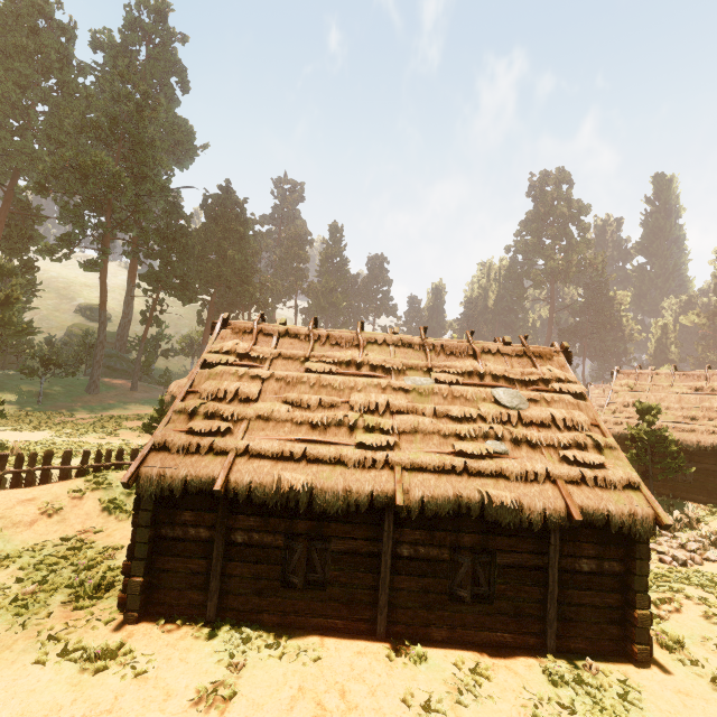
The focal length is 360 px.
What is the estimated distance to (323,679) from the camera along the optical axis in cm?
701

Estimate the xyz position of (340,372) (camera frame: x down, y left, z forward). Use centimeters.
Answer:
(44, 58, 1134)

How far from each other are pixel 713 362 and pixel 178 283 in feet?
289

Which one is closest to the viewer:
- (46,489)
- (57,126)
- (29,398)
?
(46,489)

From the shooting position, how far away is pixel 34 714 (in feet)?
19.1

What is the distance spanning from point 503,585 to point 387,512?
3.28 metres

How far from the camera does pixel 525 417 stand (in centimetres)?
1029

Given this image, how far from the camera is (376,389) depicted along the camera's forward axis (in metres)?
10.8

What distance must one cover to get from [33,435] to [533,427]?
2721 cm

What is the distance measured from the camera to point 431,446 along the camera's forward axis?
9477 mm

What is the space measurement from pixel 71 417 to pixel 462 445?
107ft

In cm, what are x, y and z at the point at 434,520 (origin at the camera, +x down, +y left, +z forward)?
(393, -184, 870)

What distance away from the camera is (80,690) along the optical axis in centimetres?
633

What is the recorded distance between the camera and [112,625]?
8.00m

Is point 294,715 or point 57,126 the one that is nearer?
point 294,715

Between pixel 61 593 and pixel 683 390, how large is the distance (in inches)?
1260

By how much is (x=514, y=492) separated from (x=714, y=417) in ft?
69.0

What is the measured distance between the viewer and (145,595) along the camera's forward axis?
27.4 ft

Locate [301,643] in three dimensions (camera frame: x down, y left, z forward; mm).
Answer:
(6319, 1254, 7945)

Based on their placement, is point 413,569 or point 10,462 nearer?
point 413,569

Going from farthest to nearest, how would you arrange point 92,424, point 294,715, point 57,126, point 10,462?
point 57,126 → point 92,424 → point 10,462 → point 294,715

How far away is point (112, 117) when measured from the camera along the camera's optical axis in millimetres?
38062

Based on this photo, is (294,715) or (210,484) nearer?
(294,715)
